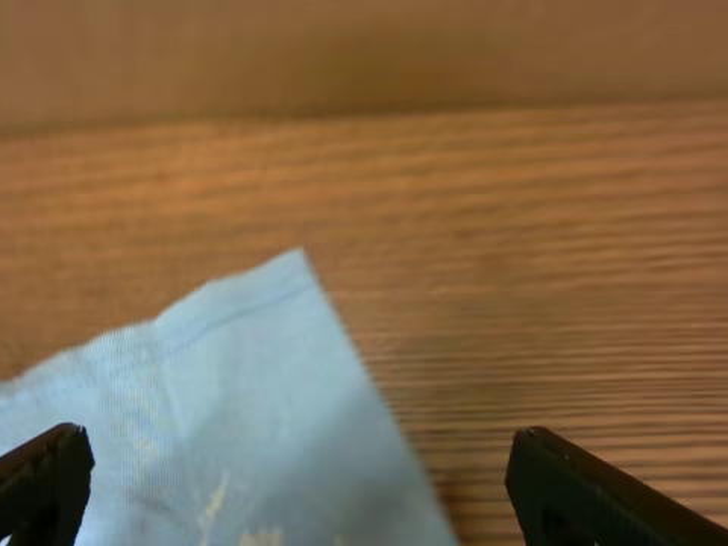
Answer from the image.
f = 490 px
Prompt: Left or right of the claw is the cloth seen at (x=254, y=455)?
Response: Left, no doubt.

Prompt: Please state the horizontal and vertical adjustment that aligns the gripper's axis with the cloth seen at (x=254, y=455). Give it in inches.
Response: You'd move 0.5 in left and 1.7 in down.

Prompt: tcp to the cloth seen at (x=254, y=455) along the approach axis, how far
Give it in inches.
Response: Around 1.6 in to go.

